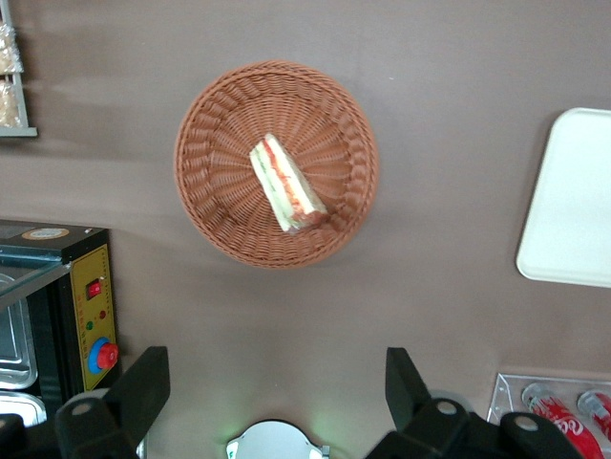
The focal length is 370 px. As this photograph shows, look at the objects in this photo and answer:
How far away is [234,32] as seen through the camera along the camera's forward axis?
20.88 inches

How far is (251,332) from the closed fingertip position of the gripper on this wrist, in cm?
52.4

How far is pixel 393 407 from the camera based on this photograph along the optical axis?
13.5cm

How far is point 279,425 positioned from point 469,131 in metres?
0.606

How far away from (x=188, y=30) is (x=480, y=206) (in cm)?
51.3

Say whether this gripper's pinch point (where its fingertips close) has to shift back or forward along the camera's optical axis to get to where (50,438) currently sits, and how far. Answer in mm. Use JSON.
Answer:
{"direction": "back", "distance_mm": 65}

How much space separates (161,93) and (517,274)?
0.636 metres

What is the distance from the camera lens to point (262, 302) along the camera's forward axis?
64.7 cm

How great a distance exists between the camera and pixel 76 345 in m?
0.560

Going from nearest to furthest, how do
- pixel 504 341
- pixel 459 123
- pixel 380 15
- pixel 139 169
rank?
pixel 380 15, pixel 459 123, pixel 139 169, pixel 504 341

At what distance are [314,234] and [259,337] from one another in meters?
0.224

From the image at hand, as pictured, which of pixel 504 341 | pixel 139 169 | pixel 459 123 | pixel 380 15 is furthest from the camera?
pixel 504 341

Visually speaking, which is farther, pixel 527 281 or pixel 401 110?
pixel 527 281

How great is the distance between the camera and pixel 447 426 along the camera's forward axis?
0.096 metres

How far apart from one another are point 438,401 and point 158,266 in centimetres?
60.7

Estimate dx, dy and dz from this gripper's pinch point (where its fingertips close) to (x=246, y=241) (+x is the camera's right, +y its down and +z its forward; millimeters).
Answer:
(-84, -41, 421)

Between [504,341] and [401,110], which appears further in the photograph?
[504,341]

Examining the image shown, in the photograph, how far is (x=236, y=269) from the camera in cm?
63.2

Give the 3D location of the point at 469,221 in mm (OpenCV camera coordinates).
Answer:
(257, -21, 589)

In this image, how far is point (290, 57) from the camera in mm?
536

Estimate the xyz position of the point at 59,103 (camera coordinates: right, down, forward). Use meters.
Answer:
(-0.385, -0.202, 0.570)

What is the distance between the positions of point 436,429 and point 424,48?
1.796 feet

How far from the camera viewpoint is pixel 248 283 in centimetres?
63.8

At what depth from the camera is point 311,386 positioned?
2.262 feet

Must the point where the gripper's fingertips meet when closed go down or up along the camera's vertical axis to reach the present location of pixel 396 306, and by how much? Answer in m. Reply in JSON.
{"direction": "down", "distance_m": 0.071}

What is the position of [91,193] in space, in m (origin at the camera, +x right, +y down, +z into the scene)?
(-0.358, -0.067, 0.607)

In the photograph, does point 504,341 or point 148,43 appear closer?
point 148,43
